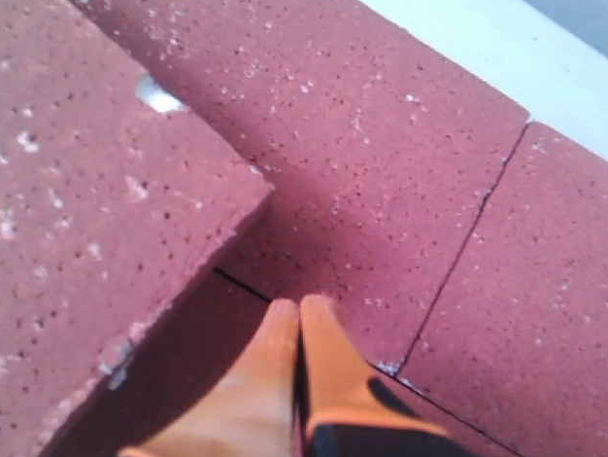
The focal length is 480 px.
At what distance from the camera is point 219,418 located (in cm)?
6.9

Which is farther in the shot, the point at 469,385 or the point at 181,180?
the point at 469,385

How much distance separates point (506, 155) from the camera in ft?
0.608

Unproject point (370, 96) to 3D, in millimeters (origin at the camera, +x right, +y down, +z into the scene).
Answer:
(26, -51, 183)

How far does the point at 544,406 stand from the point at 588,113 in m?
0.149

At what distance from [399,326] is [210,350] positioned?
0.226 ft

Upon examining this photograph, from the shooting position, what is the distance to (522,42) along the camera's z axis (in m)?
0.243

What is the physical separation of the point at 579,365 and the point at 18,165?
0.196 metres

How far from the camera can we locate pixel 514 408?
0.589 feet

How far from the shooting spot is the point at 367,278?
0.178 m

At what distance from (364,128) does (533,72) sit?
11.8 centimetres

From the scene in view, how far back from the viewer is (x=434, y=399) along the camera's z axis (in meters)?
0.178

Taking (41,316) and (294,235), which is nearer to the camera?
(41,316)

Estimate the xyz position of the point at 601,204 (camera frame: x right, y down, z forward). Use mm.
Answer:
(116, -9, 188)

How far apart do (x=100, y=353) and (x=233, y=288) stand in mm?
62

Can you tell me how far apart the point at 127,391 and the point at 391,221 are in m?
0.111

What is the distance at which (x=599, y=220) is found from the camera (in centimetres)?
18.7

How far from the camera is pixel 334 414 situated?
7.1 cm

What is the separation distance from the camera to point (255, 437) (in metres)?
0.064

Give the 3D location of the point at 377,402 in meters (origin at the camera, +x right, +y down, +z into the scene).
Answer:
(0.011, 0.027, 0.075)

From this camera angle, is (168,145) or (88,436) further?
(88,436)
